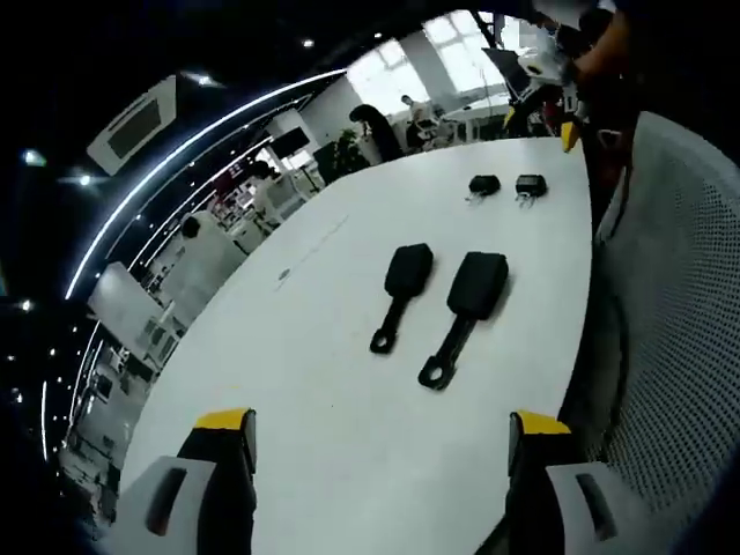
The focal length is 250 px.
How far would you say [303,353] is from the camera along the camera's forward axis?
13.13 inches

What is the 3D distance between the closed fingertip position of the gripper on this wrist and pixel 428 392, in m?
0.105

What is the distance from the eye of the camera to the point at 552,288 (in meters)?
0.205

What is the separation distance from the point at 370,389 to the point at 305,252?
17.86 inches

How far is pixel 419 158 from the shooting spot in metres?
0.726

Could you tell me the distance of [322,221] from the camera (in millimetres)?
723

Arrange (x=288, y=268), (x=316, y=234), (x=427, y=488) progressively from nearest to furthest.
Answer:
(x=427, y=488), (x=288, y=268), (x=316, y=234)

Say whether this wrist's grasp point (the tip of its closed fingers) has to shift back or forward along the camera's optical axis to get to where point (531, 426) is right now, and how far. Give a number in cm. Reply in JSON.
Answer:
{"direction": "back", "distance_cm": 3.9}

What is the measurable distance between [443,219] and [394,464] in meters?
0.362

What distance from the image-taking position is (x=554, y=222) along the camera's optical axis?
10.10 inches

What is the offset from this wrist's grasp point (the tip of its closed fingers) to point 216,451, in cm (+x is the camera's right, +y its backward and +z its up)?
(-6.0, 5.8, 0.4)

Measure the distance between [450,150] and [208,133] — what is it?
530.6 centimetres

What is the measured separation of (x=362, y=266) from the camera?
41.2cm

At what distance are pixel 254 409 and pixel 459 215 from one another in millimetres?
444

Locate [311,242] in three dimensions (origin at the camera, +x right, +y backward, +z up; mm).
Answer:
(-187, -637, 142)

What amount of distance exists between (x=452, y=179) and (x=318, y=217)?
0.468 metres

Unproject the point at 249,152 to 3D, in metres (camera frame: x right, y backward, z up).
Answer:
(-3.283, -4.730, 3.565)

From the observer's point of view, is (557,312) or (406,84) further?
(406,84)

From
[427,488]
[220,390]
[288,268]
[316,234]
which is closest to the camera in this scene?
[427,488]

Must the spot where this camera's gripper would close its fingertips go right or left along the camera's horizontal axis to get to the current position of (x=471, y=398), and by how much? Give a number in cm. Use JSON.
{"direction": "right", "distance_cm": 7.3}

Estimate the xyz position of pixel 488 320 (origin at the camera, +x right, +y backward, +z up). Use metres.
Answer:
(0.107, -0.225, -0.026)

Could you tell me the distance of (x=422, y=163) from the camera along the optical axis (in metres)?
0.671

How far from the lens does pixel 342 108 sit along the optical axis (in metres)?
4.053

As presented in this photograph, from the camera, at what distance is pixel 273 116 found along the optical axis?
4477 millimetres

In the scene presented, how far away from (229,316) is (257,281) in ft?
0.443

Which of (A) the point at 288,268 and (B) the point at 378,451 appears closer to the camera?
(B) the point at 378,451

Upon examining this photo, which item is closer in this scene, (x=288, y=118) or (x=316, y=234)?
(x=316, y=234)
